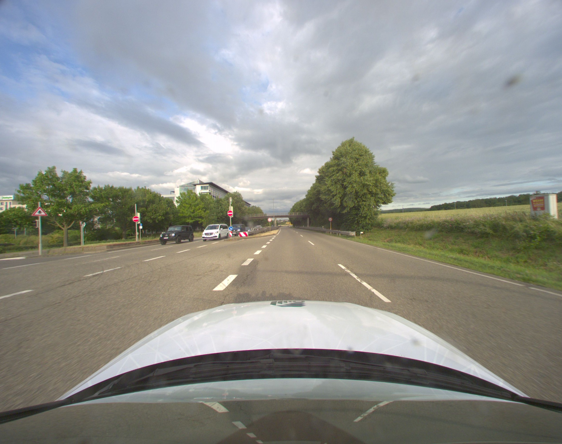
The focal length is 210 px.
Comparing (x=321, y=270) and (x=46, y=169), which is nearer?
(x=321, y=270)

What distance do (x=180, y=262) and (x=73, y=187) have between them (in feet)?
99.2

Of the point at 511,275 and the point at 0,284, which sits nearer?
the point at 511,275

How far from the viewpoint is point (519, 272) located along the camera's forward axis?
6.40m

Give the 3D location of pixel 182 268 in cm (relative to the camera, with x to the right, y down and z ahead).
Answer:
(-375, 170, 767)

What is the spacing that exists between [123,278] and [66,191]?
104 ft

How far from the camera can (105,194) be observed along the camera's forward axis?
117 ft

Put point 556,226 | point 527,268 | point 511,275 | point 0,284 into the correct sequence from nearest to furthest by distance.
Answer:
point 511,275 → point 0,284 → point 527,268 → point 556,226

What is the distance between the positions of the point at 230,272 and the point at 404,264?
618cm

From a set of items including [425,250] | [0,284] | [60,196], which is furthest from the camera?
[60,196]

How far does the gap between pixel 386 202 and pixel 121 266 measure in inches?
1060

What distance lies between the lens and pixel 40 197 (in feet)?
87.1

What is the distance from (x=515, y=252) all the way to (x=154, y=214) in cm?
4475

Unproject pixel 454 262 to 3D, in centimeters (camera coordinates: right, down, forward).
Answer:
(642, 155, 796)

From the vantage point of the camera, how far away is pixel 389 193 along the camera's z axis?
26.1 metres

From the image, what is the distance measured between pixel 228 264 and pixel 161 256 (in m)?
5.45

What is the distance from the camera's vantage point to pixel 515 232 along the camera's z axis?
9858 millimetres

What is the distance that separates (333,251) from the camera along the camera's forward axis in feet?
38.6

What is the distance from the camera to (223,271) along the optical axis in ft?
23.1

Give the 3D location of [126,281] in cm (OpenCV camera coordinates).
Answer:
(-453, 171, 600)

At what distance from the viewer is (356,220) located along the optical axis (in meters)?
26.8

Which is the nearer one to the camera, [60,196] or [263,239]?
[263,239]

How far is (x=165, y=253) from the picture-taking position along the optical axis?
13.0m
